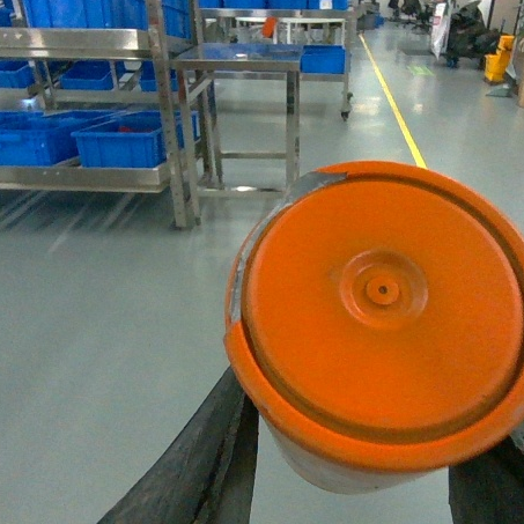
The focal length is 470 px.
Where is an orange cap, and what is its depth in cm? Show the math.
Pixel: (391, 318)
Edge pixels: (317, 453), (464, 187)
Apparent size = √((464 − 317)² + (453 − 187)²) = 304 px
Physical size ≈ 4.3 cm
Depth = focal length × physical size / apparent size = 470 × 4.3 / 304 = 6.6 cm
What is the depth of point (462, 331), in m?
0.065
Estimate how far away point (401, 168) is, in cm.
7.0
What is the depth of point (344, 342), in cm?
6.5
